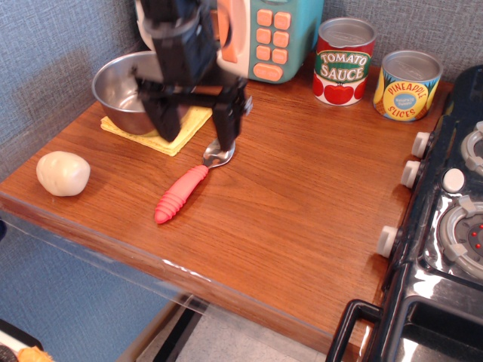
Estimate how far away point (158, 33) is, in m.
0.310
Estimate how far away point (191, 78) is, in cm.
34.0
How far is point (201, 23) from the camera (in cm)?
33.6
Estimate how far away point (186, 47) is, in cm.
32.3
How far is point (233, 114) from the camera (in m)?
0.355
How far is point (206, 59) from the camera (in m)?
0.353
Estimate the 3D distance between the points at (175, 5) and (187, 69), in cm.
4.8
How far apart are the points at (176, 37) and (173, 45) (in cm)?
1.3
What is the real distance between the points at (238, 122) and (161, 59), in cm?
8.3
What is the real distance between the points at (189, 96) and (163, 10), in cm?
7.4
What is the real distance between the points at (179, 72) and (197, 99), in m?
0.029
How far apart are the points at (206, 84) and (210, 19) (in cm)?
5.1
